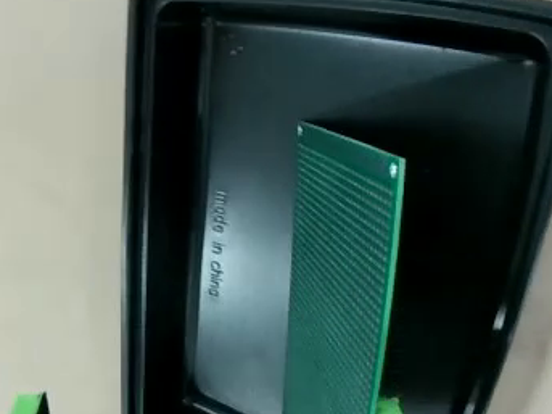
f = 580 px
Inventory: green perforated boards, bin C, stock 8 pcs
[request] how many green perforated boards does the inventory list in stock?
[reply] The inventory lists 8 pcs in stock.
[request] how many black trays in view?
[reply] just one
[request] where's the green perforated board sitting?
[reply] in the black tray
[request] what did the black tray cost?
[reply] can't tell from the photo
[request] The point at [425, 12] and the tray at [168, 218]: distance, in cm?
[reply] approx. 11.8 centimetres
